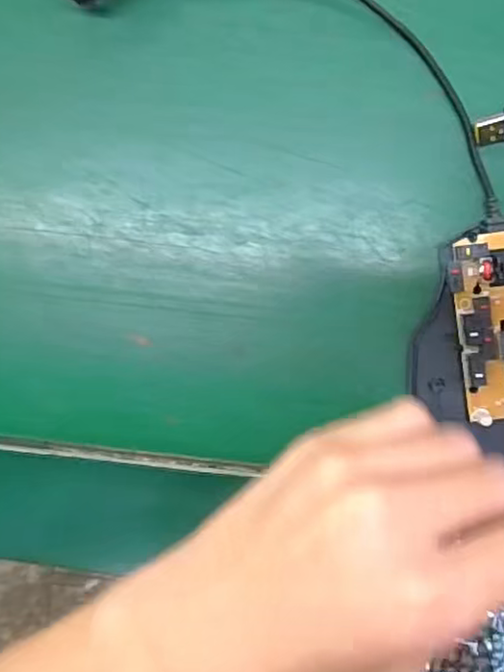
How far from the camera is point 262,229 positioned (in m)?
0.29

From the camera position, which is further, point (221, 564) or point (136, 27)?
point (136, 27)

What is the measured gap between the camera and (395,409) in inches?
8.71

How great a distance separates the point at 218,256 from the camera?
0.951 feet

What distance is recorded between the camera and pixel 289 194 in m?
0.28

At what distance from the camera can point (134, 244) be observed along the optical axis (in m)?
0.29

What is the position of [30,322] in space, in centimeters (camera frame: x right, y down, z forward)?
(-9.9, -0.7, 29.9)

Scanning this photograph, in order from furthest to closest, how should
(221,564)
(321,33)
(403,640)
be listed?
(321,33) → (221,564) → (403,640)

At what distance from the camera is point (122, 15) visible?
0.937 ft

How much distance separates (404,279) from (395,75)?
0.09 meters

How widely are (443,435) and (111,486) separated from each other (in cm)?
15.4

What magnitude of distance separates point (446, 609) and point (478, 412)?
0.13 metres

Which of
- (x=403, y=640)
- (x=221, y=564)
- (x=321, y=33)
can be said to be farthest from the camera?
(x=321, y=33)

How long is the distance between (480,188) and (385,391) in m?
0.10

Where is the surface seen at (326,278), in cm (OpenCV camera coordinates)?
(3.3, -2.6, 28.4)

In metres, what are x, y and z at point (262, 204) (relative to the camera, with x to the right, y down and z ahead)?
(0.005, -0.059, 0.286)

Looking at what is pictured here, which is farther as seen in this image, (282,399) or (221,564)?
(282,399)

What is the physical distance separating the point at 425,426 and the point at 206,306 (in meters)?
0.12

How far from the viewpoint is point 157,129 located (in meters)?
0.29

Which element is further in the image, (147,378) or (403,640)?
(147,378)

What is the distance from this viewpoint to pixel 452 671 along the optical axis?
0.939 ft

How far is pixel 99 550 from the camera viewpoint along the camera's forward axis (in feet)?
0.97
